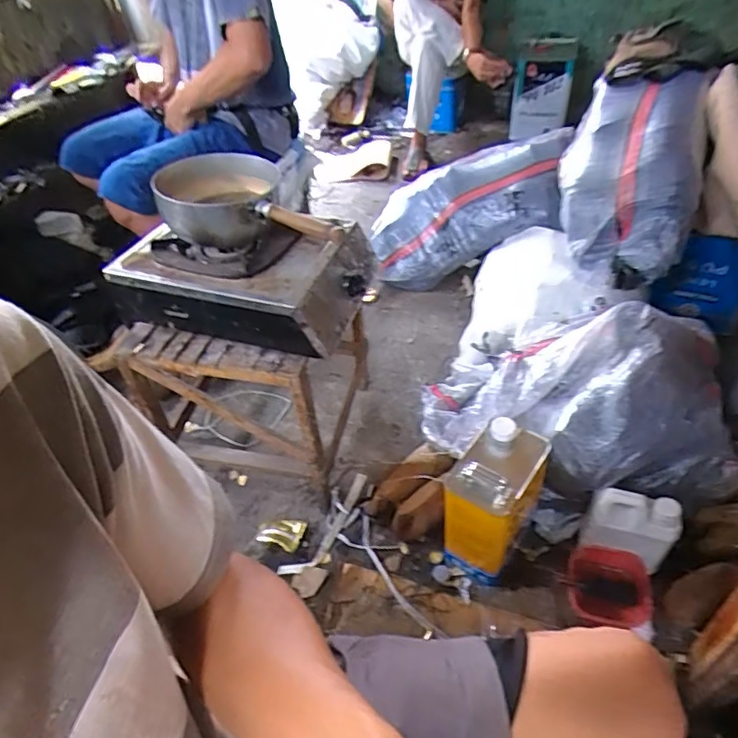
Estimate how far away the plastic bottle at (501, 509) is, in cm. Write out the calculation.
Endpoints: (524, 429), (455, 565)
Real size ≈ 25.5 cm
Size in pixels = √((524 - 455)² + (565 - 429)²) = 153 px
Focal length ≈ 540 px
Depth = focal length · real size / size in pixels = 540 · 25.5 / 153 = 90.0 cm
